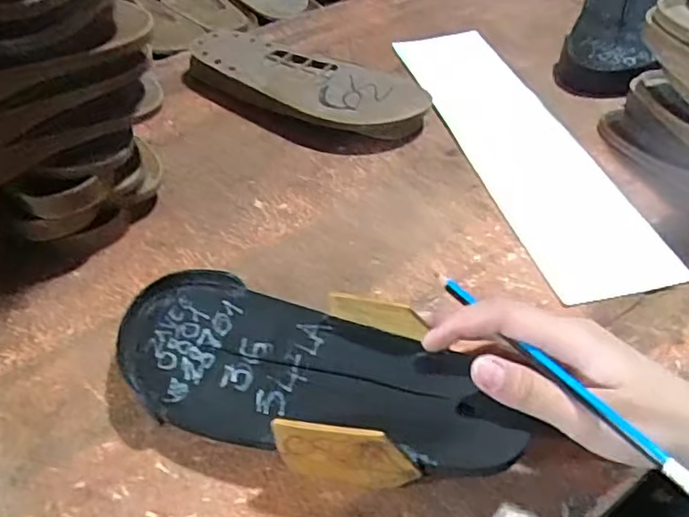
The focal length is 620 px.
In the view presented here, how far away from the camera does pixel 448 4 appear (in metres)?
0.765

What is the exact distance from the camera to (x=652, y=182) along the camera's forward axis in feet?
1.636

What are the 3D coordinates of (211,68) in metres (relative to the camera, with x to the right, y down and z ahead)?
(-0.128, -0.183, 0.601)

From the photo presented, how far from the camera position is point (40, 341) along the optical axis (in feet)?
1.330

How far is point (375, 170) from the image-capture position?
1.721 ft

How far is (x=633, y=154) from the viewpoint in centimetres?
52.6

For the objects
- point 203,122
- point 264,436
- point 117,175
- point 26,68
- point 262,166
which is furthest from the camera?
point 203,122

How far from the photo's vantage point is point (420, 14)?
75.1 cm

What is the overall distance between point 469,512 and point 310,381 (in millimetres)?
107

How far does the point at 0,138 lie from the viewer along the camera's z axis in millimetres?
380

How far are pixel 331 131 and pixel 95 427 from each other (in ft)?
0.993

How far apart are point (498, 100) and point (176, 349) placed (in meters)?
0.486

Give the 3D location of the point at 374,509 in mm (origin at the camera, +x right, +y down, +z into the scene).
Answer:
(16, 129, 318)

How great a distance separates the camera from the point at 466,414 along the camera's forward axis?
313 mm

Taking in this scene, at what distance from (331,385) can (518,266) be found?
0.179m

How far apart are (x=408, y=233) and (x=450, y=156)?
107 millimetres

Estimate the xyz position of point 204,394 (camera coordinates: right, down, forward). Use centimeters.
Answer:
(-7.7, 7.4, 34.2)

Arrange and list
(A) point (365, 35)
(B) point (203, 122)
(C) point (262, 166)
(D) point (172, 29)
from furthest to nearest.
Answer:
(D) point (172, 29) > (A) point (365, 35) > (B) point (203, 122) > (C) point (262, 166)

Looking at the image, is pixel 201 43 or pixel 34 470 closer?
pixel 34 470

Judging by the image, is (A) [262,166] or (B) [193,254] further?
(A) [262,166]

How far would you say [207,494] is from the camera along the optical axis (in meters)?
0.328

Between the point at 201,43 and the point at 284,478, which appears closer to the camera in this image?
the point at 284,478

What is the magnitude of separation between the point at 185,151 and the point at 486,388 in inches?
14.24
